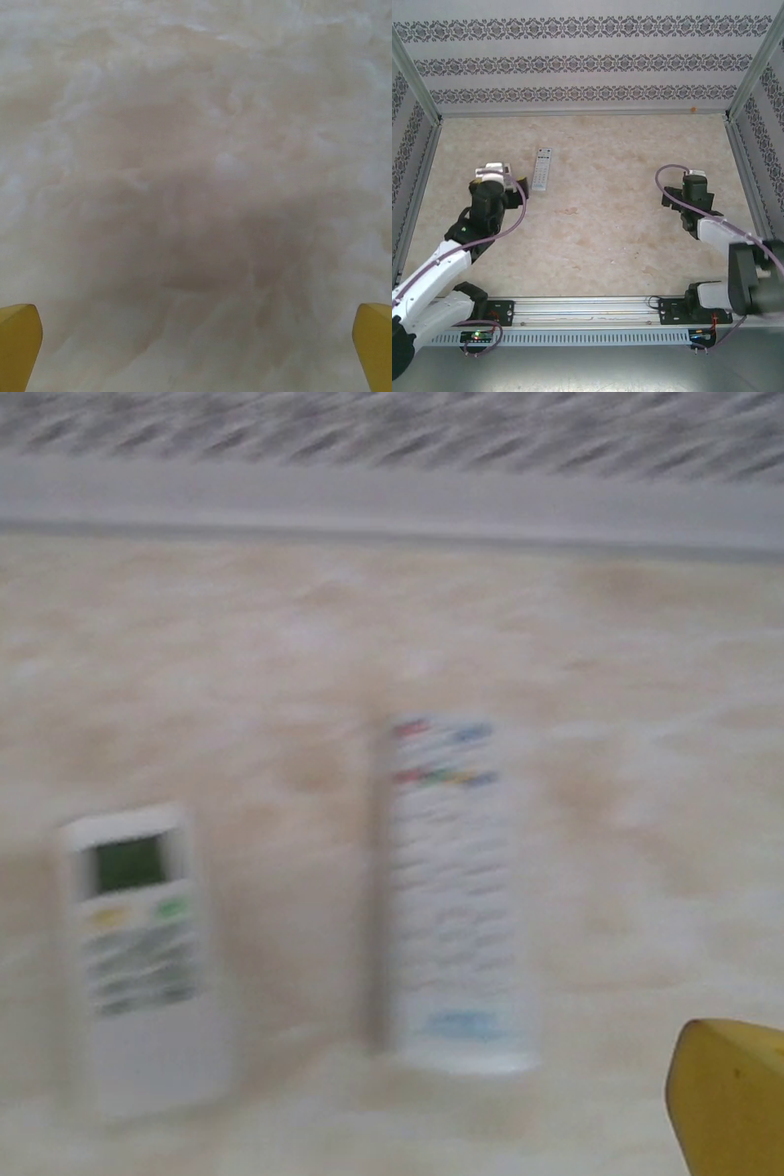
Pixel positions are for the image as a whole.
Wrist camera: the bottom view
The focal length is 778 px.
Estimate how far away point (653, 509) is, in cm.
53.9
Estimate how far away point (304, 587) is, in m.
0.489
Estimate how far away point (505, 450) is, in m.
0.512
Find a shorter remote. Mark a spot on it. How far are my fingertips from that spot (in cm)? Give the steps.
Where the fingertips would meet: pixel (285, 1053), depth ≈ 9.4 cm
Shorter remote: pixel (140, 952), depth ≈ 30.3 cm
Forward = object depth − fingertip depth = 30.3 − 9.4 = 20.9 cm
Right of the fingertips ≈ -5.4 cm
Down from the fingertips ≈ 3.7 cm
Total distance = √(forward² + right² + down²) = √(20.9² + (-5.4)² + 3.7²) = 21.9 cm
